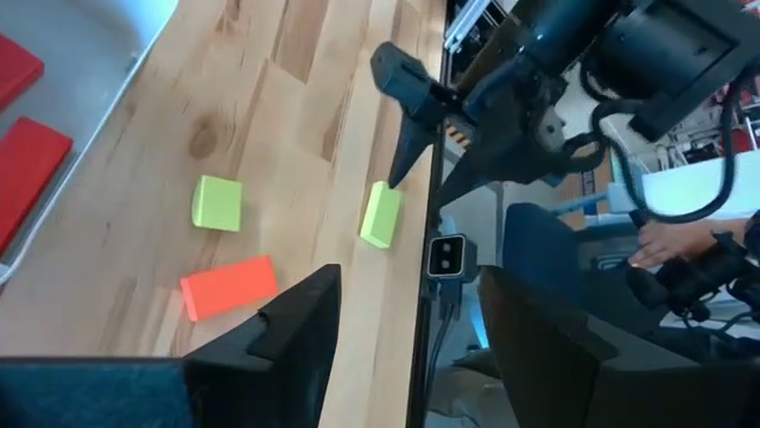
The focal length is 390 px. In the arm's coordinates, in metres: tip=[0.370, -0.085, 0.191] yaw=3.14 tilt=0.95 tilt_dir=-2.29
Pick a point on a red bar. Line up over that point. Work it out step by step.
Red bar: pixel (36, 148)
Where the gripper would land: (195, 316)
Gap right in the image ≈ -0.096 m
Gap up in the image ≈ 0.084 m
Image right, in the arm's axes = (cos(yaw), sin(yaw)) = (cos(3.14), sin(3.14)) = (-1.000, 0.002)
Image up, in the arm's axes = (-sin(yaw), cos(yaw)) = (-0.002, -1.000)
Move = gap right · image right + gap up · image up = -0.096 · (-1.000, 0.002) + 0.084 · (-0.002, -1.000) = (0.096, -0.084) m
New position = tip + move = (0.370, -0.085) + (0.096, -0.084) = (0.466, -0.169) m
Distance to move = √(0.096² + (-0.084)²) = 0.128 m
Lined up before moving (within 0.02 m)? 0.128 ≥ 0.02, so no
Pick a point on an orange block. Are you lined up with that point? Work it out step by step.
Orange block: pixel (220, 289)
Where the gripper would land: (195, 316)
Gap right in the image ≈ 0.013 m
Gap up in the image ≈ 0.018 m
Image right, in the arm's axes = (cos(yaw), sin(yaw)) = (cos(3.14), sin(3.14)) = (-1.000, 0.002)
Image up, in the arm's axes = (-sin(yaw), cos(yaw)) = (-0.002, -1.000)
Move = gap right · image right + gap up · image up = 0.013 · (-1.000, 0.002) + 0.018 · (-0.002, -1.000) = (-0.013, -0.018) m
New position = tip + move = (0.370, -0.085) + (-0.013, -0.018) = (0.357, -0.103) m
Distance to move = √((-0.013)² + (-0.018)²) = 0.022 m
Lined up (within 0.02 m)? 0.022 ≥ 0.02, so no
